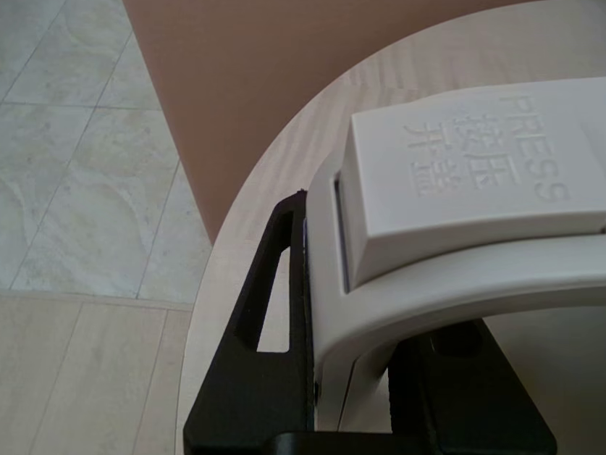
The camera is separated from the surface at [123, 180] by 50.6 in.
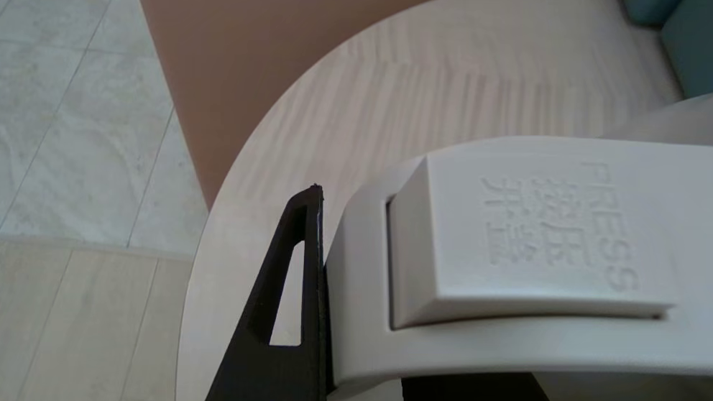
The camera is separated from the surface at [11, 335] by 36.0 in.
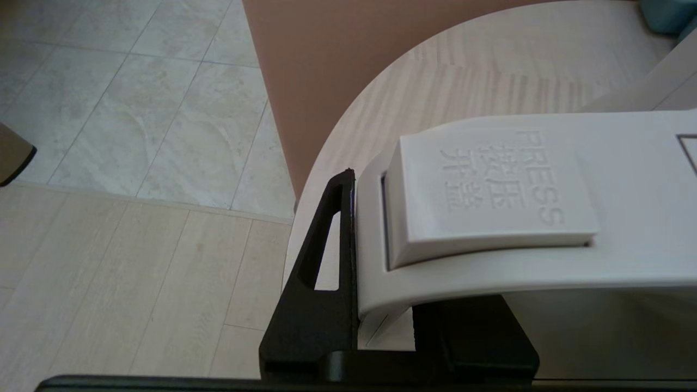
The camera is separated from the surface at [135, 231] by 41.7 in.
